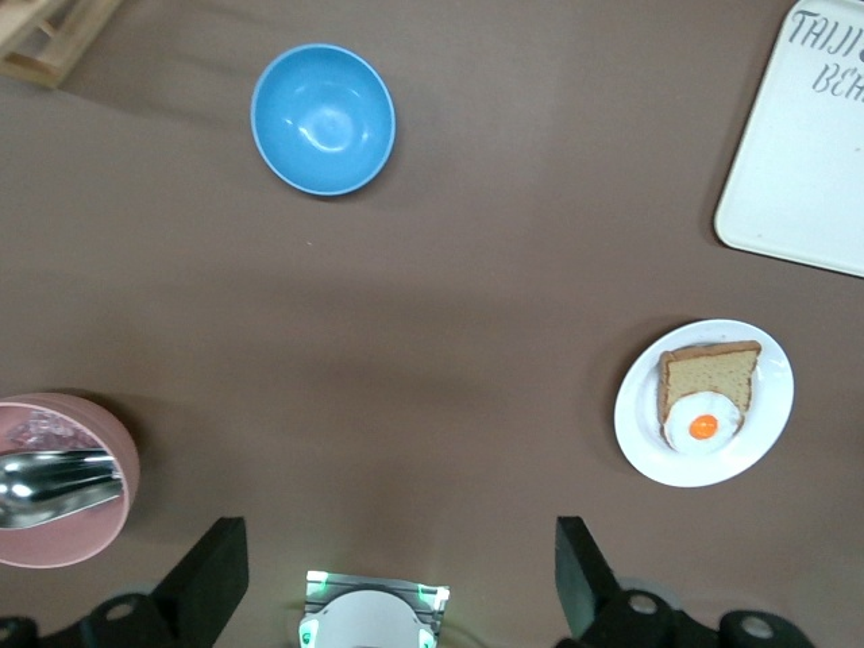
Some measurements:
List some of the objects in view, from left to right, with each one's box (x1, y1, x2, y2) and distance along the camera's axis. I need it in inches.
- pink bowl: [0, 393, 140, 568]; 23.3 in
- metal scoop: [0, 450, 122, 529]; 22.7 in
- blue bowl: [251, 43, 396, 196]; 20.9 in
- white plate: [614, 320, 794, 487]; 26.1 in
- bread slice: [657, 340, 761, 424]; 23.2 in
- fried egg: [663, 392, 742, 455]; 25.2 in
- white tray: [716, 0, 864, 277]; 23.3 in

